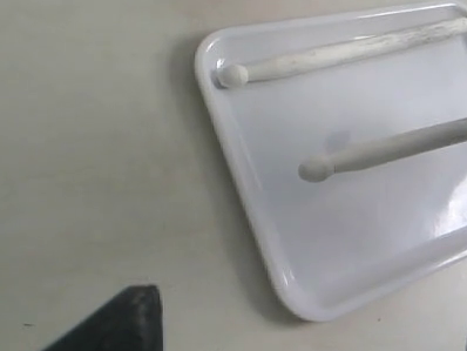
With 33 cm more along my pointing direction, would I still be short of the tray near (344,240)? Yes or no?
no

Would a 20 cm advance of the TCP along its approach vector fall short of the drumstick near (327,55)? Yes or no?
yes

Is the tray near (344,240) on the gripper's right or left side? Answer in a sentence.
To line up with the tray near (344,240), the gripper must shift right.

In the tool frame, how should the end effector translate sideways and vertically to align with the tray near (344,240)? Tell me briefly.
Go 1.6 cm right and 10.0 cm down.

